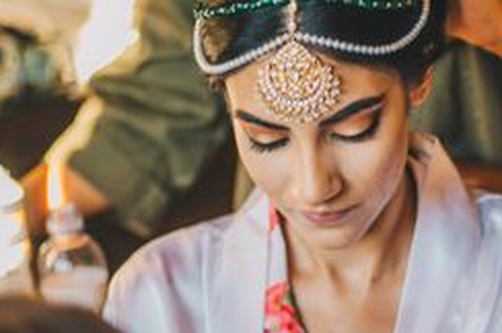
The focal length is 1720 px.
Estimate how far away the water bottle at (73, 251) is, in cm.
202.5
